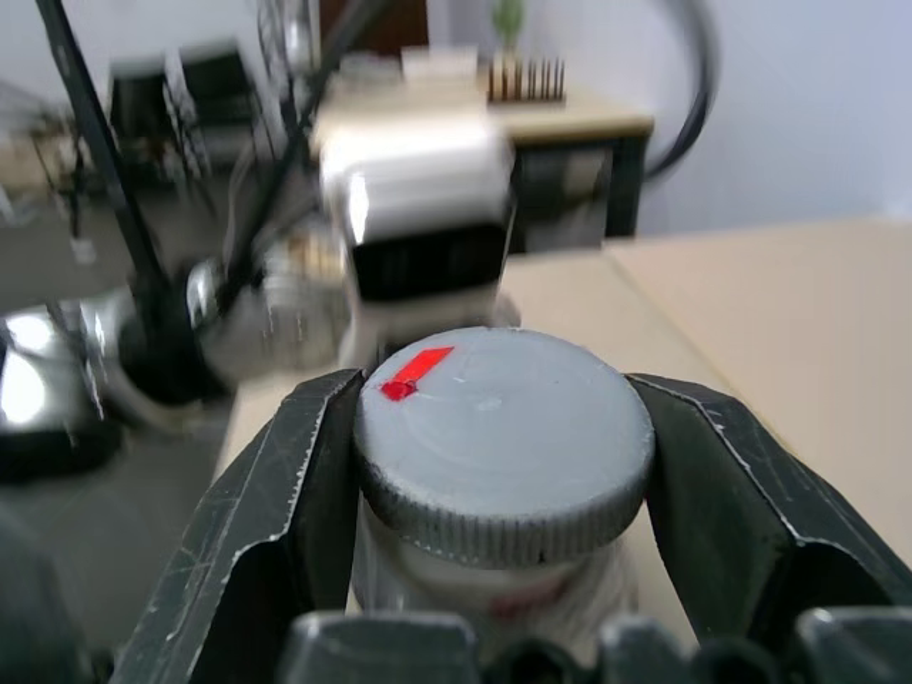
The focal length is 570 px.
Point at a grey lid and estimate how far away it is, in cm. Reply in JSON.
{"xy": [510, 459], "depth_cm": 8.1}
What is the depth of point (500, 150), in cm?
14.3
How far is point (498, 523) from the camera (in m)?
0.074
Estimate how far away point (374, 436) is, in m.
0.085
